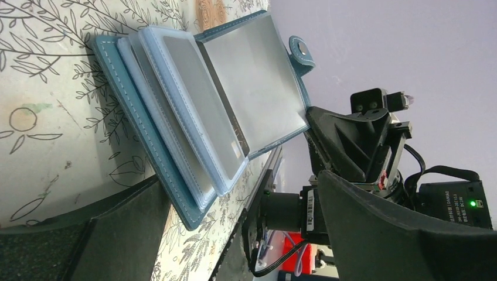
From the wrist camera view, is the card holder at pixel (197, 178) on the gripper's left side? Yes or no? Yes.
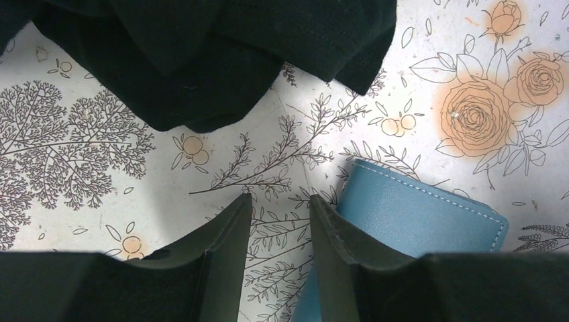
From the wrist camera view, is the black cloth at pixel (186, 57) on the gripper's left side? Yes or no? Yes.
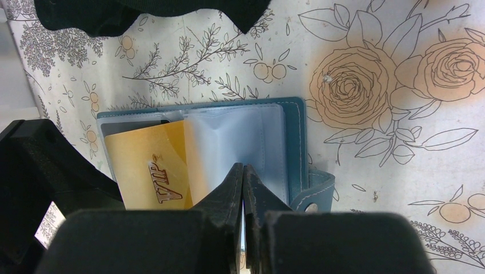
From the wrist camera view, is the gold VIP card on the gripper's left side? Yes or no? Yes.
